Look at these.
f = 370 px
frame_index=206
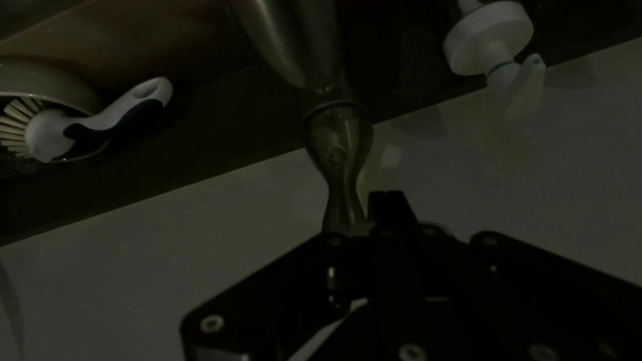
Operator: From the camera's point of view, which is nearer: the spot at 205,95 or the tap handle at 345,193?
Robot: the tap handle at 345,193
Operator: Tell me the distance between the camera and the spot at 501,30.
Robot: 24.8 cm
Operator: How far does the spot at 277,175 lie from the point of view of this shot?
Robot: 37.8 cm
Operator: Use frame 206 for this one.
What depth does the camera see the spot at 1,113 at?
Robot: 33.2 cm
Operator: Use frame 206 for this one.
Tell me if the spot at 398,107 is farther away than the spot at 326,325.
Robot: yes
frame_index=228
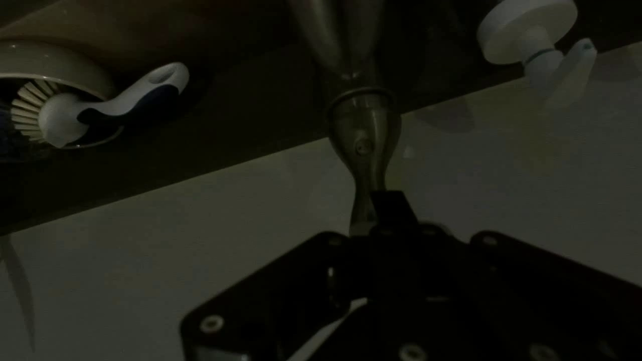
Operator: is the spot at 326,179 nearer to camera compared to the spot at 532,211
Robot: no
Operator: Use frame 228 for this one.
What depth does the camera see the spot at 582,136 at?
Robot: 30.2 cm
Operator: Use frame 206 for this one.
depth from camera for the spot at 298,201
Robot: 36.6 cm
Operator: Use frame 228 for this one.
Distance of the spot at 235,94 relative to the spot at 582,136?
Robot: 32.0 cm
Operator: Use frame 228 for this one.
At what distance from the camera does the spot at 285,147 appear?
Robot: 37.0 cm
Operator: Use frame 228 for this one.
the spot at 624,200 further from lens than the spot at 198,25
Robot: no
